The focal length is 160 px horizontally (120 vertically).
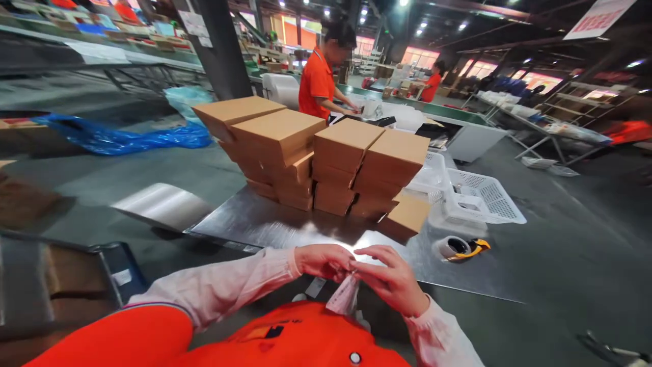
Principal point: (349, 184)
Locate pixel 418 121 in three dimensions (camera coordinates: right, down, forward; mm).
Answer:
(686, -833, 1612)

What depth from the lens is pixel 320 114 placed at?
1363mm

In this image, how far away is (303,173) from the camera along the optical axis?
1.684 ft

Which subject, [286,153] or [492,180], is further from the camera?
[492,180]

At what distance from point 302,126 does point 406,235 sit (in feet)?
1.961

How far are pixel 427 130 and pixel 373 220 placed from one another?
849 mm

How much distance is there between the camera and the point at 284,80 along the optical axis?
161.5 cm

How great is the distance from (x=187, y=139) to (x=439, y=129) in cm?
277.5

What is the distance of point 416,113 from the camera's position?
166.3cm

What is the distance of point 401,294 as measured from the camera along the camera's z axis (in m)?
0.225

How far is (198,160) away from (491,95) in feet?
21.819

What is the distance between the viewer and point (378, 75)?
5.920 meters

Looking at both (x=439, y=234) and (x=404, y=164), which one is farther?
(x=439, y=234)

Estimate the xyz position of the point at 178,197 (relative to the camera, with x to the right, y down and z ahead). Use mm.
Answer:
(-1137, 108, 1070)

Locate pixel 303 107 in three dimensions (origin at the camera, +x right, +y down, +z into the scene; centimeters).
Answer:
(-35.9, -79.1, 124.3)

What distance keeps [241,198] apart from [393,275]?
0.718 meters

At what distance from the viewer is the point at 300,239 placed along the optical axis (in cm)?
59.9

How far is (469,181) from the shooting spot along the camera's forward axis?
3.128 ft

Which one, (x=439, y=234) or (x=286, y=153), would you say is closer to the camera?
(x=286, y=153)

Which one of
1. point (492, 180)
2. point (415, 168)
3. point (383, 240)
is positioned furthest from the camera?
point (492, 180)

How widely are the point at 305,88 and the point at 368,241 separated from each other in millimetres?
1346

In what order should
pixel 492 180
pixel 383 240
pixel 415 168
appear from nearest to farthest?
pixel 415 168 → pixel 383 240 → pixel 492 180

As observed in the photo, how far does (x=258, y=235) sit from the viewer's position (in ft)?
1.985
